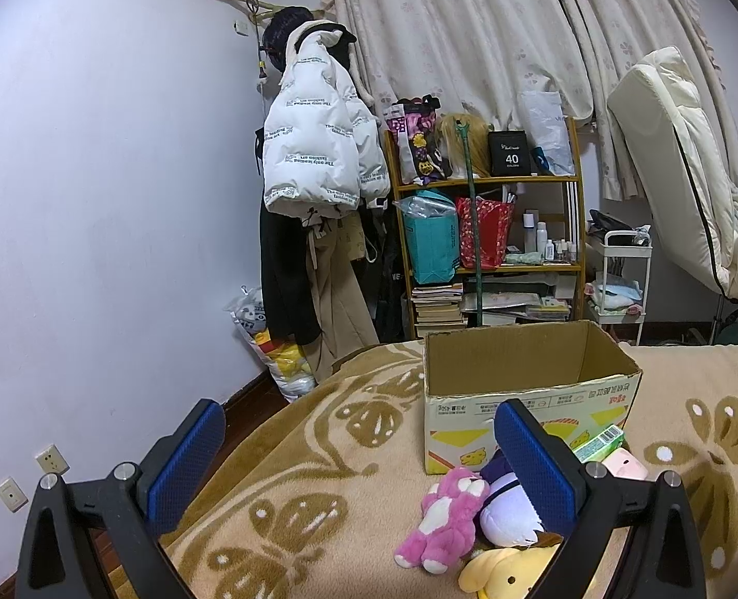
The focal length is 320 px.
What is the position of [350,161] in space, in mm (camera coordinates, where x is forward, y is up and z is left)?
(862, 397, 50)

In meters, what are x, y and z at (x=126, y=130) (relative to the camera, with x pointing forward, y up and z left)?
(0.692, 0.549, 0.763)

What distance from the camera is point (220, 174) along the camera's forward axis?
1071 mm

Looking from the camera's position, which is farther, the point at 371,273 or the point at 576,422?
the point at 371,273

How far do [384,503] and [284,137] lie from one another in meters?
0.87

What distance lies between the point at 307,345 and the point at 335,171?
2.084ft

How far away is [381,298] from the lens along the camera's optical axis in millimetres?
1279

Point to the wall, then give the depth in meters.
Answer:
(209,170), 1.027 meters

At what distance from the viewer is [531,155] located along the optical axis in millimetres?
975

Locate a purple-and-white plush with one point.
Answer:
[507,511]

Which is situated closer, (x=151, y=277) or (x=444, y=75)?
(x=151, y=277)

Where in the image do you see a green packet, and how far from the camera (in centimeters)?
[598,444], 23.9 centimeters

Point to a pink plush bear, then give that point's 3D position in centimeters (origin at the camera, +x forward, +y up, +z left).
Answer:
(443, 521), at (22.1, -19.0, -6.5)

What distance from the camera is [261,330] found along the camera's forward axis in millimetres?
1117

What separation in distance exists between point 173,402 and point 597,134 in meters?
1.94

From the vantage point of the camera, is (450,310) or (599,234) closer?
(599,234)

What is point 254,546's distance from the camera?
246mm

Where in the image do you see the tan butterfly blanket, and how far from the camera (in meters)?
(313, 469), 0.354 meters

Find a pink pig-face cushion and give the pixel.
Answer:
[624, 464]

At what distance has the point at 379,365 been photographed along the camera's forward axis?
61.0 cm

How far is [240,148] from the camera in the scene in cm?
114.9

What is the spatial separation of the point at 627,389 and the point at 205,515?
50.8 cm

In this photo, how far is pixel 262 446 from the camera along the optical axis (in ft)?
1.55
